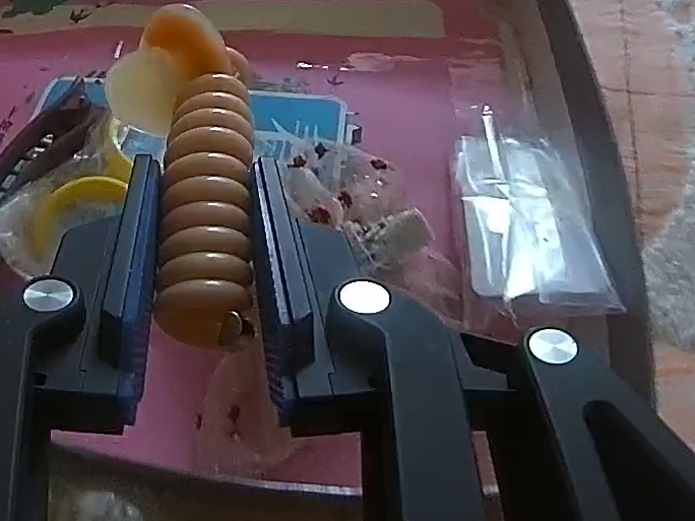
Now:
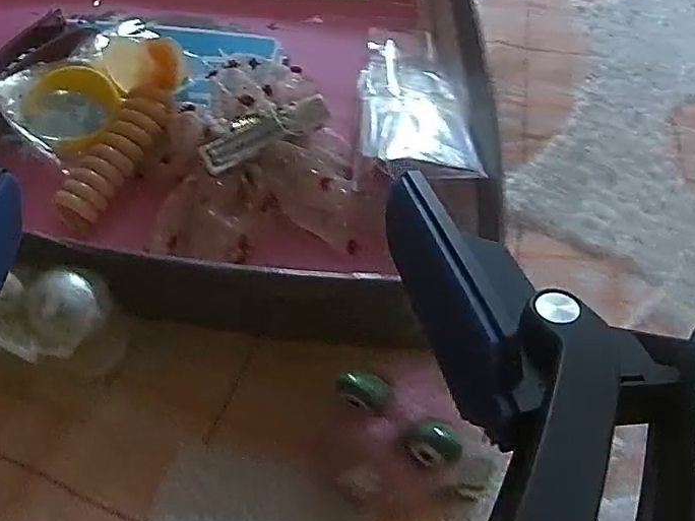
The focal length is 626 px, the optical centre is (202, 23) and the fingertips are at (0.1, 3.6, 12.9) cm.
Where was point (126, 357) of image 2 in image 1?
out of view
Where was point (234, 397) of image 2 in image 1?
out of view
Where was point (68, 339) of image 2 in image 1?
out of view
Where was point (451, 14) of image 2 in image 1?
[554, 65]
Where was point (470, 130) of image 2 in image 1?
[597, 236]
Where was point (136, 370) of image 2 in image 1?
out of view
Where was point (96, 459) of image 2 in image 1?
out of view
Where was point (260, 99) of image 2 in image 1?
[338, 215]
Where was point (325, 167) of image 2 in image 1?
[427, 309]
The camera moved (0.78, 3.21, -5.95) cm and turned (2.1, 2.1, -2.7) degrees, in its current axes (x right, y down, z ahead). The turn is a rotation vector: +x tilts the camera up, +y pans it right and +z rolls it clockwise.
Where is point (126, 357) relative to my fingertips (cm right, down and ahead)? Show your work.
Match in image 1: out of view, so can't triangulate
Depth ≈ 16.6 cm
Right of the camera ≈ -2.3 cm
Down from the camera ≈ 10.0 cm
From the fingertips = (right, down, depth) - fingertips = (-2.3, 10.0, 16.6) - (0.1, 3.6, 12.9) = (-2.4, 6.4, 3.7) cm
Would closing now pinch that exact spot? no
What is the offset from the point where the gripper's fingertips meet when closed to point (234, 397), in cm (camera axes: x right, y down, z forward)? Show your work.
Match in image 1: out of view, so can't triangulate
Depth ≈ 15.4 cm
Right of the camera ≈ 0.9 cm
Down from the camera ≈ 10.6 cm
From the fingertips = (right, down, depth) - fingertips = (0.9, 10.6, 15.4) - (0.1, 3.6, 12.9) = (0.8, 7.0, 2.5) cm
Would closing now pinch that exact spot? no
